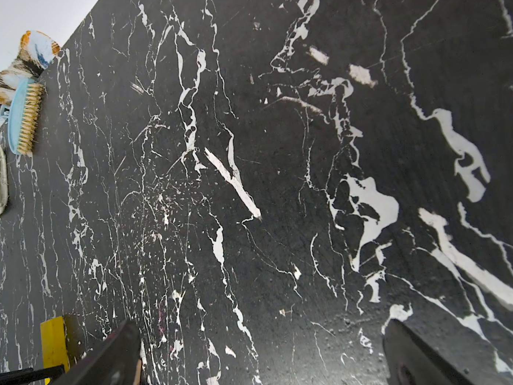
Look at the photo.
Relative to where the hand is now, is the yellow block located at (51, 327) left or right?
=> left
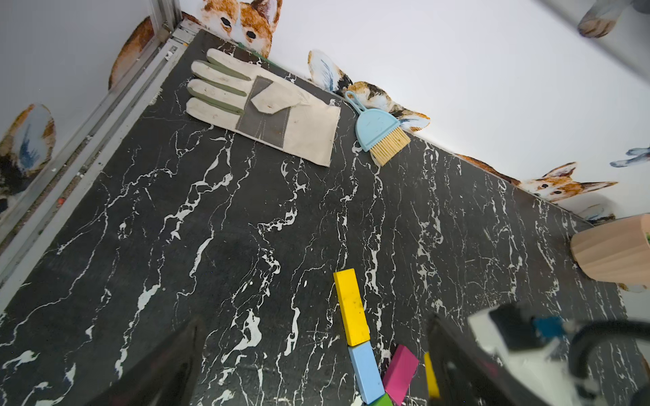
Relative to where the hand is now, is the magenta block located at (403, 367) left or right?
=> right
